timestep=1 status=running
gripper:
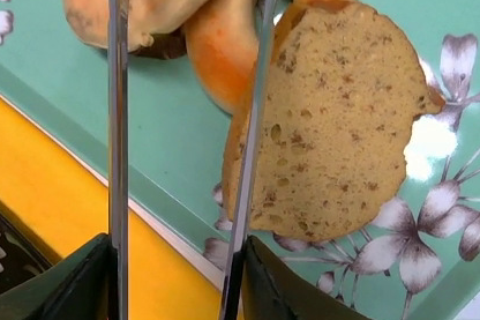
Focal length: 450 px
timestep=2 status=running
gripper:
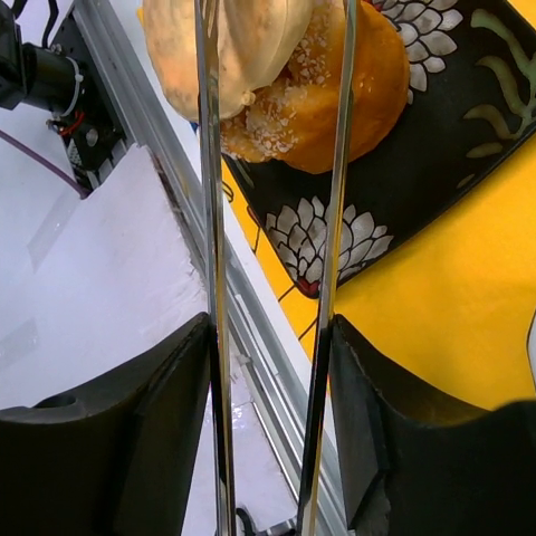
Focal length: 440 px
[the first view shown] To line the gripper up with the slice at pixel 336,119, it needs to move 6.6 cm to the right.
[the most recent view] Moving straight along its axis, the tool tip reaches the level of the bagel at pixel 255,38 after 11.6 cm.
